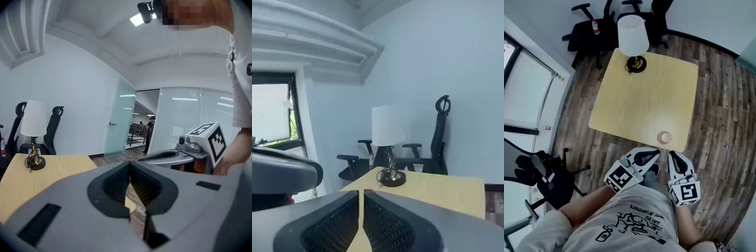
[request] So how far away from us is pixel <267, 106> in this picture?
[A] 0.36 m [B] 2.42 m [C] 1.28 m [D] 0.68 m
[reply] [C]
[request] Give me the depth of pixel <415, 76>.
[A] 0.71 m [B] 3.36 m [C] 1.54 m [D] 0.32 m
[reply] [C]
[request] does pixel <352, 139> exceed 1 m in distance from the camera
[A] No [B] Yes
[reply] [B]
[request] Can you estimate how far pixel <267, 106> is from pixel <351, 91>?
[A] 0.51 m [B] 1.12 m
[reply] [B]
[request] From the camera, how far is pixel <382, 164>?
[A] 1.95 m [B] 1.34 m [C] 0.63 m [D] 0.92 m
[reply] [B]
[request] Pixel <351, 91>: how much farther than pixel <280, 104>?
[A] 0.25 m [B] 0.09 m [C] 0.15 m [D] 0.41 m
[reply] [D]
